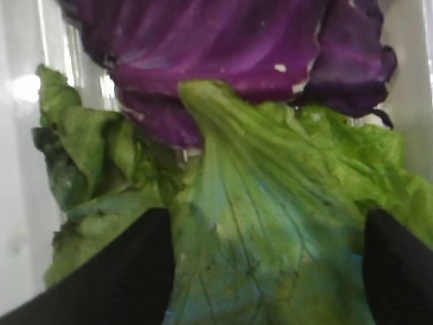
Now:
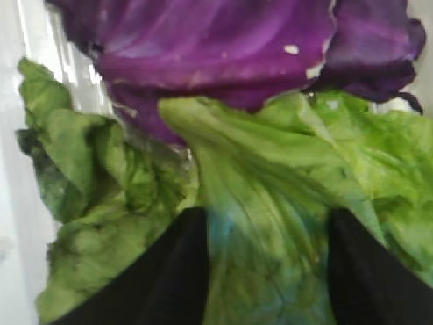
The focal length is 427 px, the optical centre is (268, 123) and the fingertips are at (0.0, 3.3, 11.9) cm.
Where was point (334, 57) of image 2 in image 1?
[317, 76]
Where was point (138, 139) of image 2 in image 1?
[143, 138]
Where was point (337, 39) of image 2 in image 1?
[319, 61]
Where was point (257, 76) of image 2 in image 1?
[250, 89]
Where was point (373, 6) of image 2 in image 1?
[352, 34]
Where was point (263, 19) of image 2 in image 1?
[257, 41]
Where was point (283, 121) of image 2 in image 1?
[277, 120]
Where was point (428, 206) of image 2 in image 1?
[395, 210]
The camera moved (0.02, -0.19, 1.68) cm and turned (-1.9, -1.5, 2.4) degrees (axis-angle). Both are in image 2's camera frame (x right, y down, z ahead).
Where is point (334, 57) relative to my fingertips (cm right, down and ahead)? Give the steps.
Match in image 1: (317, 76)
Lens distortion: small
Corrected for the turn = (317, 76) rotated by (1.9, 1.5, -2.4) degrees = (326, 59)
Disparity in x = 326 - 334 = -8 px, too small to triangulate
Estimated depth: about 11.4 cm
Right of the camera = (x - centre x) * depth / focal length = (334 - 268) * 11.4 / 427 = 1.8 cm
Down from the camera = (y - centre y) * depth / focal length = (57 - 123) * 11.4 / 427 = -1.8 cm
Offset = (right, down, depth) - fingertips = (1.8, -1.8, 11.4) - (0.0, 3.3, 11.9) = (1.8, -5.1, -0.5) cm
Between the fingers? no
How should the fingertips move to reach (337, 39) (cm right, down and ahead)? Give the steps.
Match in image 1: (319, 61)
Lens distortion: small
Corrected for the turn = (319, 61) rotated by (1.9, 1.5, -2.4) degrees = (328, 44)
Disparity in x = 328 - 337 = -9 px, too small to triangulate
Estimated depth: about 11.4 cm
Right of the camera = (x - centre x) * depth / focal length = (337 - 268) * 11.4 / 427 = 1.8 cm
Down from the camera = (y - centre y) * depth / focal length = (39 - 123) * 11.4 / 427 = -2.2 cm
Offset = (right, down, depth) - fingertips = (1.8, -2.2, 11.4) - (0.0, 3.3, 11.9) = (1.8, -5.5, -0.5) cm
Between the fingers? no
